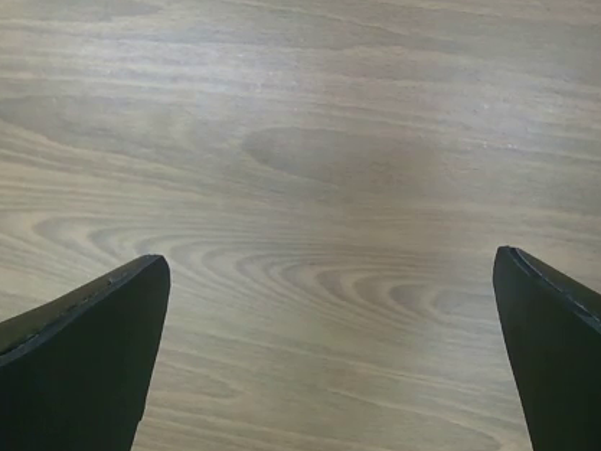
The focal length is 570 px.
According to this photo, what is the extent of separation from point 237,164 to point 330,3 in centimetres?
10.2

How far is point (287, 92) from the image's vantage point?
309mm

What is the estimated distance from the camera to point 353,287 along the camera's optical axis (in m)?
0.317

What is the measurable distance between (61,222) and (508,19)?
0.277 meters

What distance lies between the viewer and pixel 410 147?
0.300 meters

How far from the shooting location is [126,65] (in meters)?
0.325

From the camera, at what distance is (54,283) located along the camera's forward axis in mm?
354

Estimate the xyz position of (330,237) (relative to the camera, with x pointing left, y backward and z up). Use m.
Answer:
(-0.017, -0.316, -0.006)

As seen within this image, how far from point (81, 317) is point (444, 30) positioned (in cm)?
24.4

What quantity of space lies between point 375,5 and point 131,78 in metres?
0.143

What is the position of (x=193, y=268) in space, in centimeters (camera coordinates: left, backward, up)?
(6.0, -33.4, -2.4)

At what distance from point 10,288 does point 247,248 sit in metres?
0.150

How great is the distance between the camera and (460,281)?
0.305 meters

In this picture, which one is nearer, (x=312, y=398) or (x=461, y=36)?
(x=461, y=36)

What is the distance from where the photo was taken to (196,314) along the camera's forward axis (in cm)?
33.8

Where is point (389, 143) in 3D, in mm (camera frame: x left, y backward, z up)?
(-48, -302, 44)

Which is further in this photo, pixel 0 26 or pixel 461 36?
pixel 0 26

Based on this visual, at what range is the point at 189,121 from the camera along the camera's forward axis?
0.323 meters

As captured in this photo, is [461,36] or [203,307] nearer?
[461,36]

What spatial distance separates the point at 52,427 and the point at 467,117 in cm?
24.9

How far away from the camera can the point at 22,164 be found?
0.347 meters
